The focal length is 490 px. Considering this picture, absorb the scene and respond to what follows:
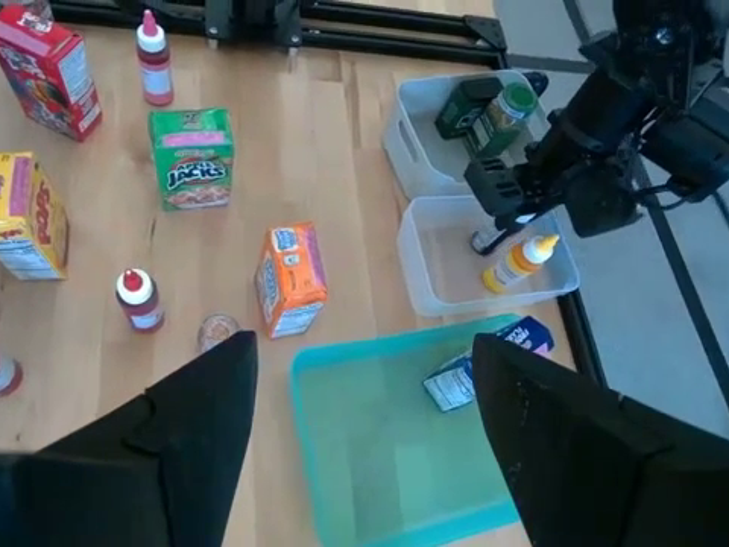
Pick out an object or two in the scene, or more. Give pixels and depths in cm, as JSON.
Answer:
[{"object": "orange carton", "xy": [292, 280], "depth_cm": 40.7}, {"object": "yellow cereal box", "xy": [20, 213], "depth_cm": 36.4}, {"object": "blue carton", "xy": [454, 383], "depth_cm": 47.1}, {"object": "green cereal carton", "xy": [193, 157], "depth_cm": 45.0}, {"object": "flat green tray", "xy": [357, 441], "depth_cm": 49.6}]

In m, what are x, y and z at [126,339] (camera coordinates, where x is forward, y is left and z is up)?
(0.467, 0.233, -0.065)

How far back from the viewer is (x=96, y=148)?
1.745 ft

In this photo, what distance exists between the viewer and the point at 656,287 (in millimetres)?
1816

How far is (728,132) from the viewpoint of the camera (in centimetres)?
37.6

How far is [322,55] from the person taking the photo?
0.68 meters

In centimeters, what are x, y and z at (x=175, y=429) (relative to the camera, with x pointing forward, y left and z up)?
(6.3, 2.5, -2.0)

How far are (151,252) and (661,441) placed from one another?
1.691 ft

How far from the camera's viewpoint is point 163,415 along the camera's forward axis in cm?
6.6

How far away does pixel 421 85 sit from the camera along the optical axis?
24.08 inches

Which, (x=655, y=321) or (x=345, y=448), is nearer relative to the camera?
(x=345, y=448)

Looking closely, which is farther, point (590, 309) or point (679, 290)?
point (679, 290)

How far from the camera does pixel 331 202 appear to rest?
594mm

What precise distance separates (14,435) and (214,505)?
45.0 centimetres

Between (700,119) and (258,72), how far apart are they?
0.49 m

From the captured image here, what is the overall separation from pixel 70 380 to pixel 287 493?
9.00 inches

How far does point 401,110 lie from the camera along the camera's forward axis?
572 millimetres

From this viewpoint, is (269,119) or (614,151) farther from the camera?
(269,119)
